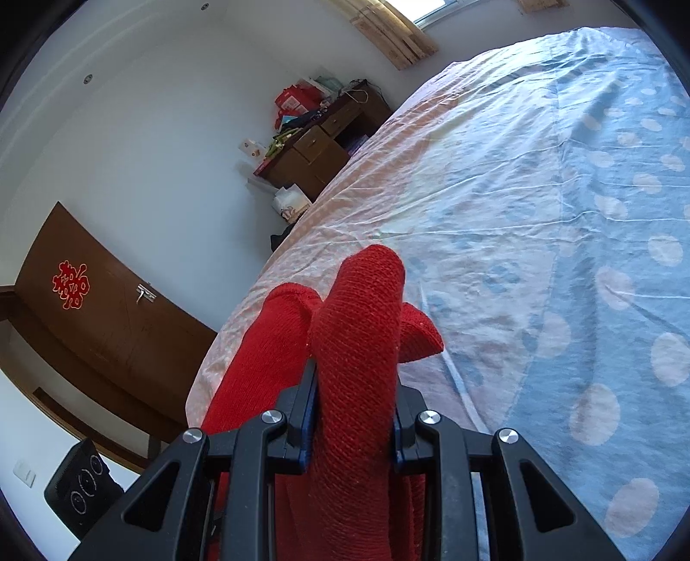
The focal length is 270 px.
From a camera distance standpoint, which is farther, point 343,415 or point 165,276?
point 165,276

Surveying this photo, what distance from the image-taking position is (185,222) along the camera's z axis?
5.266 feet

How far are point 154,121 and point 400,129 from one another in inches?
83.22

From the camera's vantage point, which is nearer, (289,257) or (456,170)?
(456,170)

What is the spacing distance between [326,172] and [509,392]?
67.07 inches

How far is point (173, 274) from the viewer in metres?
1.59

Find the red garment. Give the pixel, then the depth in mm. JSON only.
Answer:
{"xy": [358, 328], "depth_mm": 95}

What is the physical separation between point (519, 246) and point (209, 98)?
247.3 cm

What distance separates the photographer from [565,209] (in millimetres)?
123

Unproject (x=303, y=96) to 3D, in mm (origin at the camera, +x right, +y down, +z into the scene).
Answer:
(-361, -1659, 1711)

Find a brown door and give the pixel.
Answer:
[99, 319]

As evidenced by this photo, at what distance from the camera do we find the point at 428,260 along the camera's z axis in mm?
198

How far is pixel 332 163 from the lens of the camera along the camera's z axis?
62.05 inches

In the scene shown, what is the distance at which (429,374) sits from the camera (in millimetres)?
141

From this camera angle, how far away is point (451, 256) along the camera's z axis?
0.18 m

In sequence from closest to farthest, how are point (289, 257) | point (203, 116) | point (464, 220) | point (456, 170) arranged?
point (464, 220) < point (456, 170) < point (289, 257) < point (203, 116)

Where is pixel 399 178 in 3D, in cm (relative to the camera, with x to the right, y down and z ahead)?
(7.2, -16.3, 33.1)

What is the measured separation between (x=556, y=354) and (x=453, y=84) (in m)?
0.75

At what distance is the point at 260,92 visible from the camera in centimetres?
172.6
